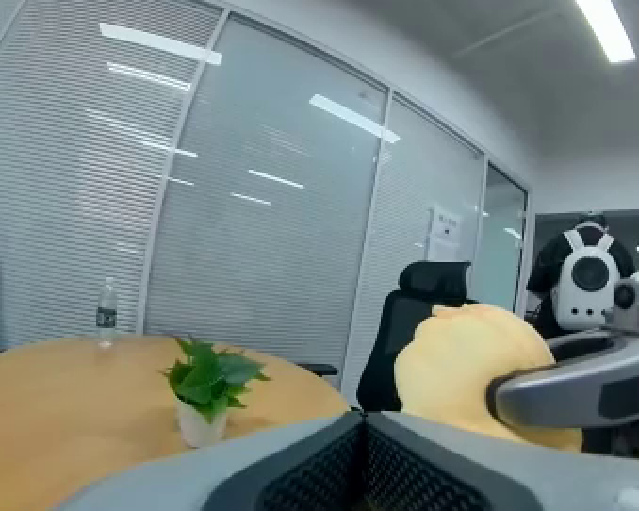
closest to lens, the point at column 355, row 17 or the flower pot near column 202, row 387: flower pot near column 202, row 387
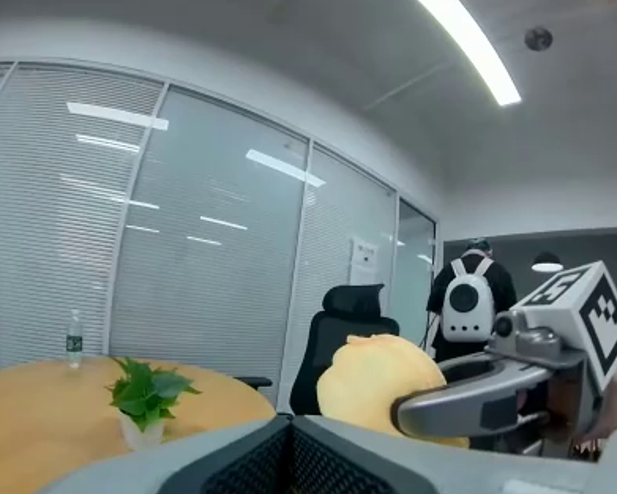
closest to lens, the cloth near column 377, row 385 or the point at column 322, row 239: cloth near column 377, row 385
